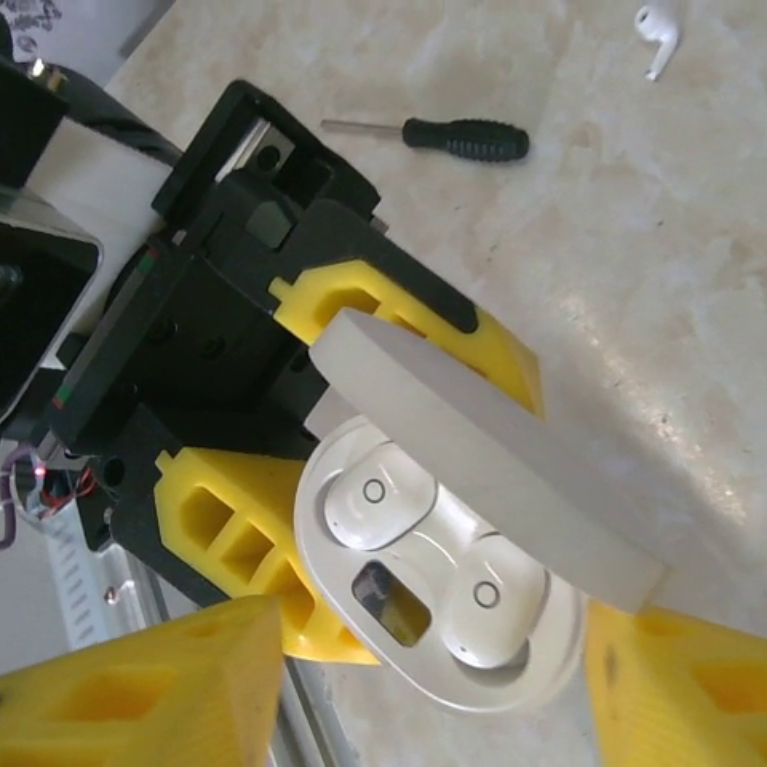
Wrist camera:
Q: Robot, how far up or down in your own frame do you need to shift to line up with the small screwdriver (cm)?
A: 4.8 cm up
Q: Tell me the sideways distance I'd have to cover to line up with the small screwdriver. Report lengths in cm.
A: 2.1 cm right
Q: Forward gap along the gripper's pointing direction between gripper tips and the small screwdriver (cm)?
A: Approximately 27.4 cm
